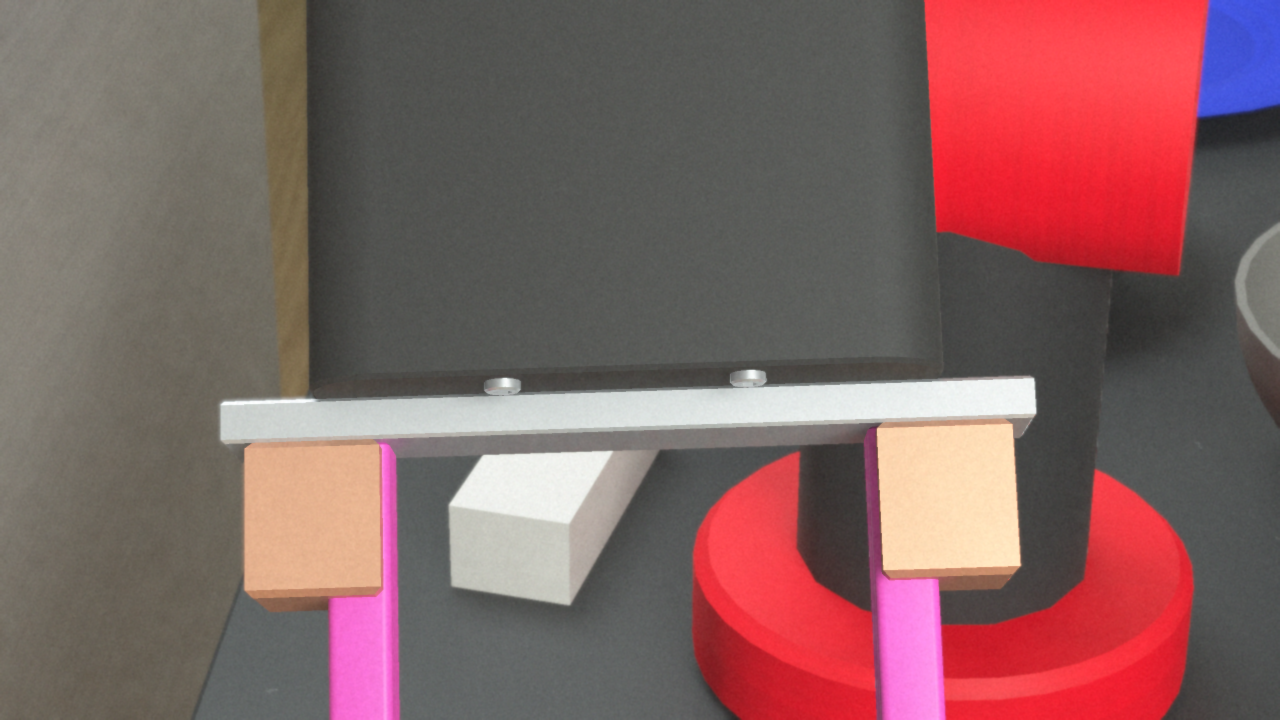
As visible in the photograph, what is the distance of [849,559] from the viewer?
79.5 centimetres

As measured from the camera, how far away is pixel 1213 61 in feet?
4.049

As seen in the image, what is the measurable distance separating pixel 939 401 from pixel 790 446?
53.9 centimetres

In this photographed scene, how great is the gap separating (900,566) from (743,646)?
392mm

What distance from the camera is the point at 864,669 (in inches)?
30.42

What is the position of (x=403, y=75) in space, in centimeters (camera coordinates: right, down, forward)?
(-3.3, -4.0, 40.8)

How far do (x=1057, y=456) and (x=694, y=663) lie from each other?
129mm

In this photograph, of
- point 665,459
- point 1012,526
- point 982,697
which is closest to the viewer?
point 1012,526

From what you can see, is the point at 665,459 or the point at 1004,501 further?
the point at 665,459

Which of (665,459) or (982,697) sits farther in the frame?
(665,459)

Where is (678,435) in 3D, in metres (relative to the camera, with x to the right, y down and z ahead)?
(0.005, 0.011, 0.416)

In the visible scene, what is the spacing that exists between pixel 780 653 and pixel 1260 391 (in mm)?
198

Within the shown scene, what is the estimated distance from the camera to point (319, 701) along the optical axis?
819 millimetres

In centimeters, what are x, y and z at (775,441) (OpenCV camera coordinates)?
(2.0, 1.2, 42.4)

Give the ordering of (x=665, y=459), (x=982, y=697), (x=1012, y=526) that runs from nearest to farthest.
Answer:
1. (x=1012, y=526)
2. (x=982, y=697)
3. (x=665, y=459)

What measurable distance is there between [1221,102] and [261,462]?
823mm

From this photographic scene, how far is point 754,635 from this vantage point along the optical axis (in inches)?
31.13

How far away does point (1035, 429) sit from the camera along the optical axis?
2.519 ft

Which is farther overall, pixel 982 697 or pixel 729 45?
pixel 982 697

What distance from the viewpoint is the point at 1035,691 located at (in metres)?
0.769

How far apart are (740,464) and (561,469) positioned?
8.2cm

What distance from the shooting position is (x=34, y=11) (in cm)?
111.3

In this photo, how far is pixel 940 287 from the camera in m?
0.744
